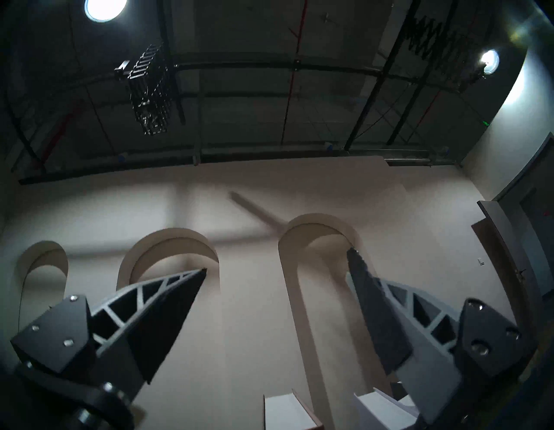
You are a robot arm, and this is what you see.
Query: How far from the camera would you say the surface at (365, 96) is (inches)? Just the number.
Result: 154.9
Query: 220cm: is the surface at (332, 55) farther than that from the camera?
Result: yes
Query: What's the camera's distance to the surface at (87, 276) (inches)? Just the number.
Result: 57.1
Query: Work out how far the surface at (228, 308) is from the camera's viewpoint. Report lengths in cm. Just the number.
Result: 146.4
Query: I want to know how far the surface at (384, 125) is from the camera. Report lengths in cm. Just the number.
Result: 410.2
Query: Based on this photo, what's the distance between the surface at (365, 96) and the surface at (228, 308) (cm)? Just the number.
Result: 447.9
